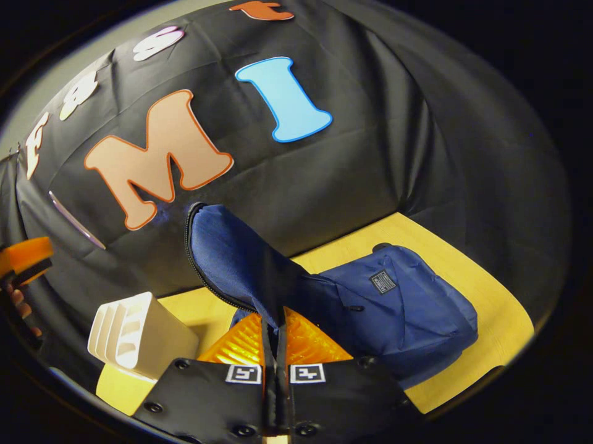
### Estimate how far the dark blue fabric schoolbag @ x=399, y=302 lies from the white plastic slotted bookshelf @ x=138, y=335 in the physical scene. I need it in centimeters.
46.3cm

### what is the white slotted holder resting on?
the yellow tabletop

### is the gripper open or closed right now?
closed, or nearly so

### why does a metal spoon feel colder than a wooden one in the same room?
Metal conducts heat away from your hand faster than wood does.

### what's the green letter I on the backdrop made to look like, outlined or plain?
The letter I is light blue, not green, and it has a darker blue outline.

### Could you estimate how far the spot at x=133, y=111 is from the camera (centimeters)?
29.9cm

### From this vantage point, how far off is the white plastic slotted bookshelf @ x=138, y=335 (centimeters)?
21.1cm

